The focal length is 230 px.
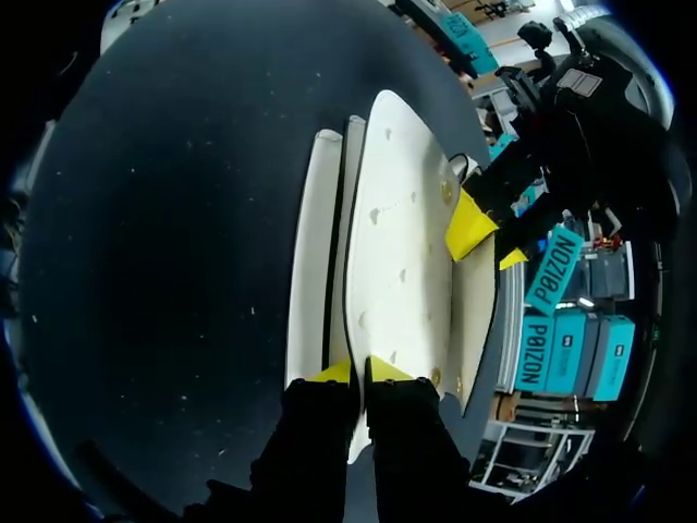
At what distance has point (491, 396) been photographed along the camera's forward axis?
43.5 centimetres

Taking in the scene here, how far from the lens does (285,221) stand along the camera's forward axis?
122 mm

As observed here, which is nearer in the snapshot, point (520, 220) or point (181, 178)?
point (181, 178)

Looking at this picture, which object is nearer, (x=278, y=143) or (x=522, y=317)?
(x=278, y=143)

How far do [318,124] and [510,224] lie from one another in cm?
15.6

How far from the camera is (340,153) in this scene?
14.7 centimetres

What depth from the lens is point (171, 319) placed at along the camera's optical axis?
7.8cm

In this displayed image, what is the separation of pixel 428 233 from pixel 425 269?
0.024 m

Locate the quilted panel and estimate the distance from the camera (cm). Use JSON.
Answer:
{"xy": [399, 250], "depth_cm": 12.6}

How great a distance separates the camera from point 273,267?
0.383 feet

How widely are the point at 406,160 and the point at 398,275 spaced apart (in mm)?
71

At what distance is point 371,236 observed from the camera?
0.109 m

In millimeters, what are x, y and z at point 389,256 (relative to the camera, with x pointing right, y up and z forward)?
(15, 8, 120)

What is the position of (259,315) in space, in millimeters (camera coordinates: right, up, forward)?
(-52, -23, 110)

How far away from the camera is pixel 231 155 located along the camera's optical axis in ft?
0.324

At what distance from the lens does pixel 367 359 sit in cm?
10.4

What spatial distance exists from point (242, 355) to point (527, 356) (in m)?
1.069

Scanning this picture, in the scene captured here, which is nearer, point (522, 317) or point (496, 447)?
point (522, 317)
